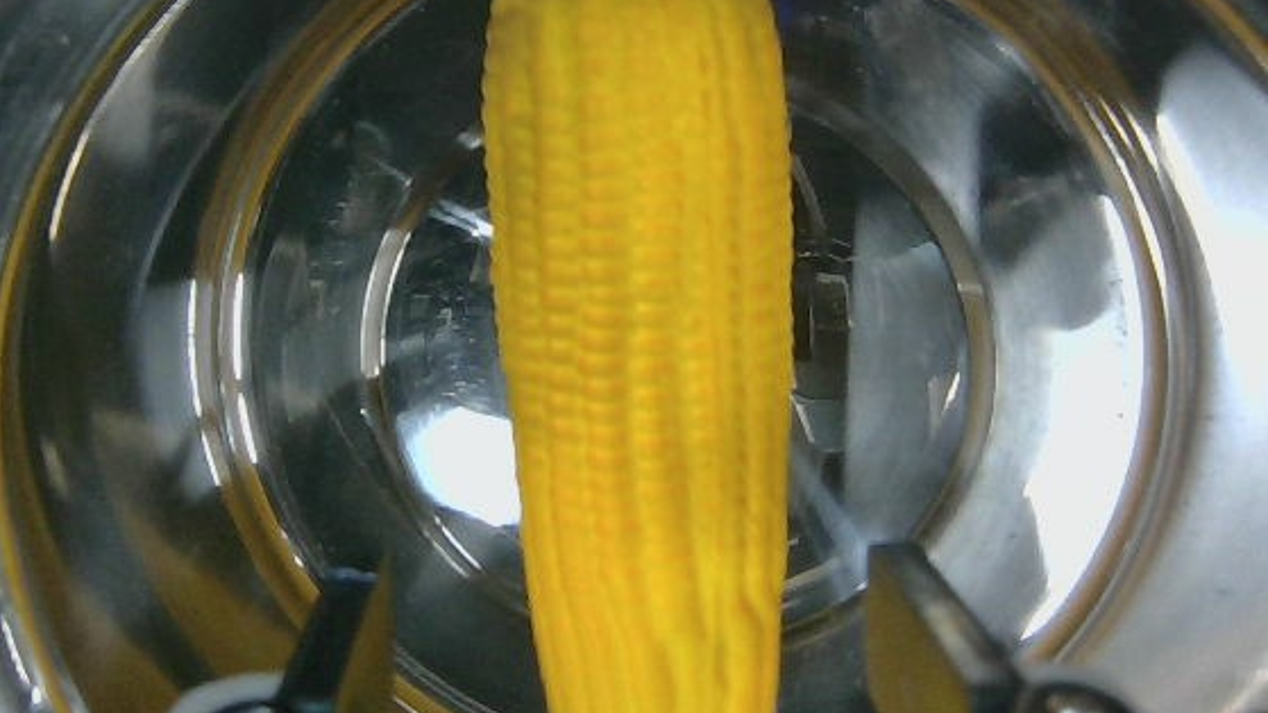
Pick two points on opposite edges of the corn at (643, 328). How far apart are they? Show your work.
Real span ≈ 4.9 cm
Edge pixels: (499, 334), (790, 322)
Span in pixels = √((790 - 499)² + (334 - 322)²) = 291 px
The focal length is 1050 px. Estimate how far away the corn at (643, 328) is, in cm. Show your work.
Distance = focal length · real span / span in pixels = 1050 · 4.9 / 291 = 17.7 cm
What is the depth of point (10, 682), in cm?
16.5
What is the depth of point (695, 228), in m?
0.167
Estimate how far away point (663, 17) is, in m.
0.163
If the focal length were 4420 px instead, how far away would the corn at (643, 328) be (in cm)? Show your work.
Distance = focal length · real span / span in pixels = 4420 · 4.9 / 291 = 74.4 cm
